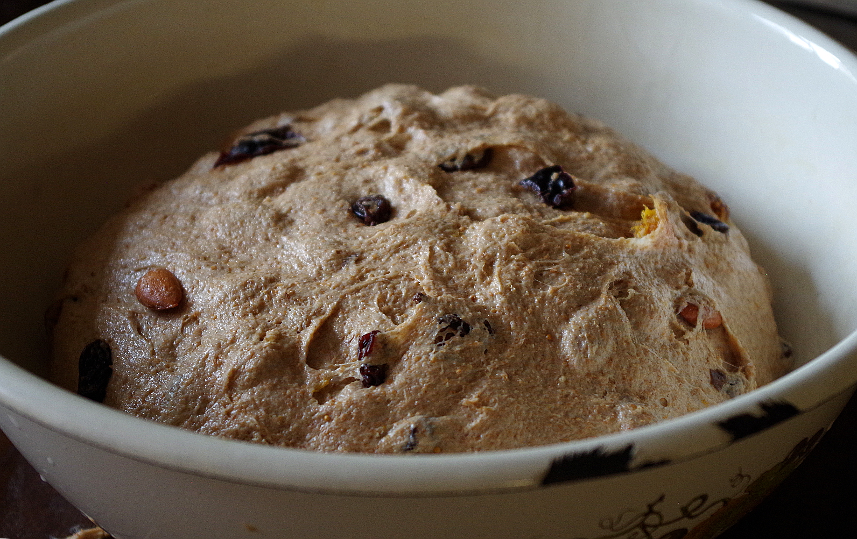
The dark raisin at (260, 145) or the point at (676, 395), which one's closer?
the point at (676, 395)
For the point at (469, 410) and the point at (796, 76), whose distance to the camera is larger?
It would be the point at (796, 76).
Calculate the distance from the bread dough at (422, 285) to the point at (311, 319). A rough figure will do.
Somewhere around 3 cm.
